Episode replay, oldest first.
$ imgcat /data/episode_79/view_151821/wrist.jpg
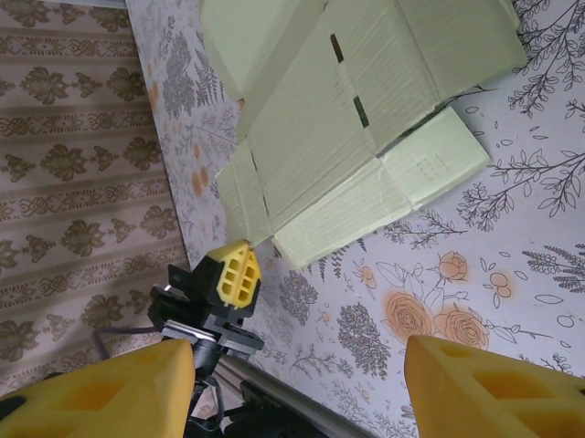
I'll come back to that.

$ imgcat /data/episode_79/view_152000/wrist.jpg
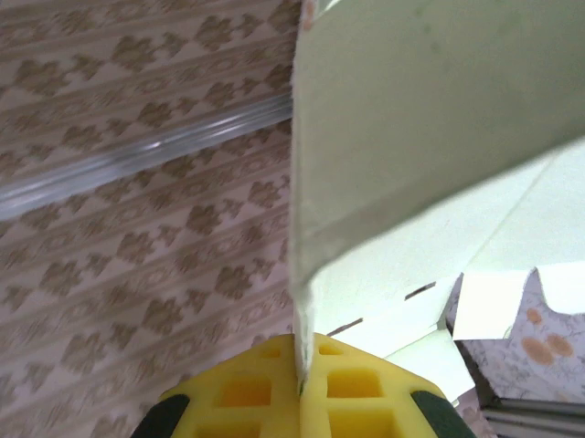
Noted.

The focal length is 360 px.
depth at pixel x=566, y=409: 45 centimetres.
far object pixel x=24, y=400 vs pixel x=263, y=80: Pixel x=263, y=80.
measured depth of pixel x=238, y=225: 71 centimetres.
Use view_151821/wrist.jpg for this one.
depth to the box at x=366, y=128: 20 centimetres.
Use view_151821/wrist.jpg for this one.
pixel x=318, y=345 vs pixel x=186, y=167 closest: Pixel x=318, y=345.
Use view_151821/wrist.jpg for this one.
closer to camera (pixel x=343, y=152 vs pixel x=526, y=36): Pixel x=526, y=36.
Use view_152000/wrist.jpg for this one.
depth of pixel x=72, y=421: 55 centimetres.
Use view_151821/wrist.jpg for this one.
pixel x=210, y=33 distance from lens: 35 centimetres.
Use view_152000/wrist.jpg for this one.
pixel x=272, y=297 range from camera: 66 centimetres.
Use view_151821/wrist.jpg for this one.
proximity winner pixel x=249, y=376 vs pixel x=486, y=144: Pixel x=486, y=144.
